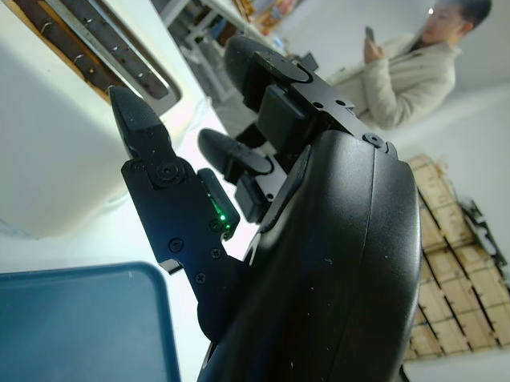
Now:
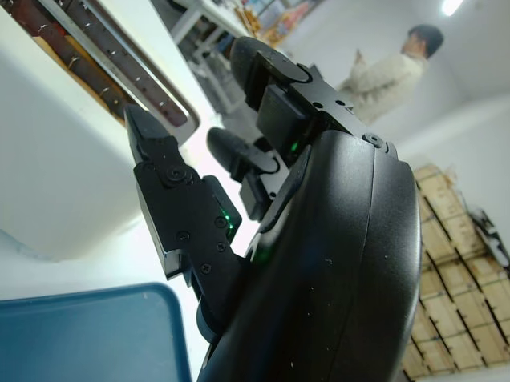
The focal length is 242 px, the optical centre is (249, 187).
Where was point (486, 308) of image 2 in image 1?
[472, 295]
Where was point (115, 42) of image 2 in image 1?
[94, 11]
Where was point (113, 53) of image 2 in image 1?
[89, 20]
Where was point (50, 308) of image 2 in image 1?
[30, 284]
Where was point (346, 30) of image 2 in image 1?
[343, 16]
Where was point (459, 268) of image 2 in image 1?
[448, 256]
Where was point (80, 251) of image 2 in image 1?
[60, 227]
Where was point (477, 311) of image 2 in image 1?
[464, 297]
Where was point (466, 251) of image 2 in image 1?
[454, 239]
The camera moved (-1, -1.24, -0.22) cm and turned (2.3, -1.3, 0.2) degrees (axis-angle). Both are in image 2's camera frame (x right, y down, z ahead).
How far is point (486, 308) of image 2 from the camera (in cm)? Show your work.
Same point in image 1: (472, 295)
Lens distortion: too large to triangulate
Estimated depth ~ 264.3 cm
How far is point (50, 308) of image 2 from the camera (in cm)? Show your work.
Same point in image 1: (30, 284)
Lens distortion: too large to triangulate
Estimated depth ~ 19.8 cm
